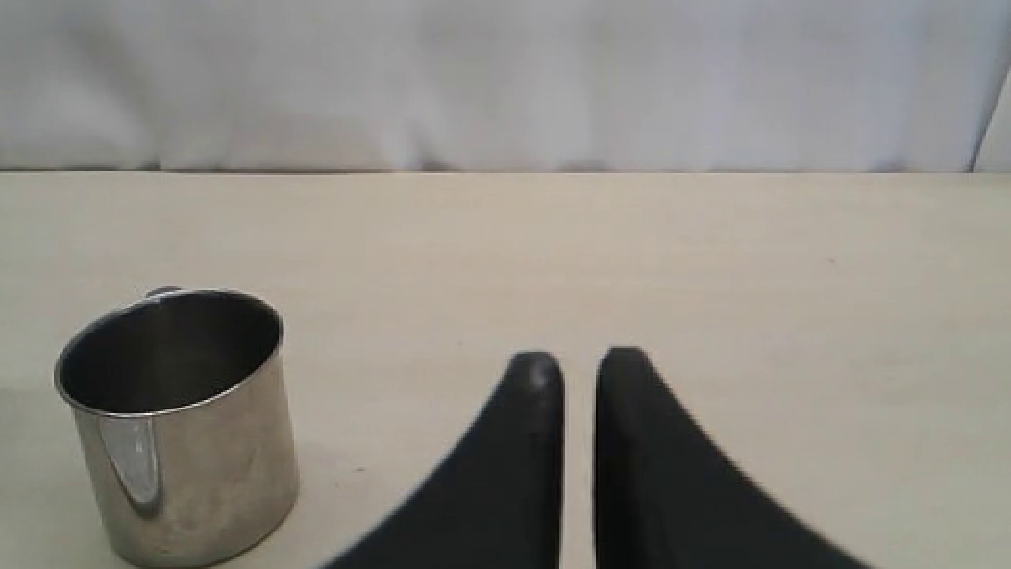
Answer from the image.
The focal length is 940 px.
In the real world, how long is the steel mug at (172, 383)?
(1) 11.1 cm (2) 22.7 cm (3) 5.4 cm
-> 1
